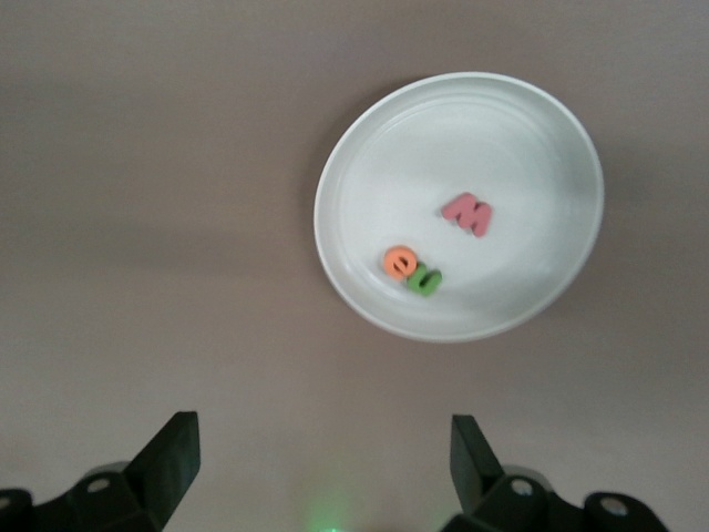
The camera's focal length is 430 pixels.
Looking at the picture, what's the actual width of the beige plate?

19.7 cm

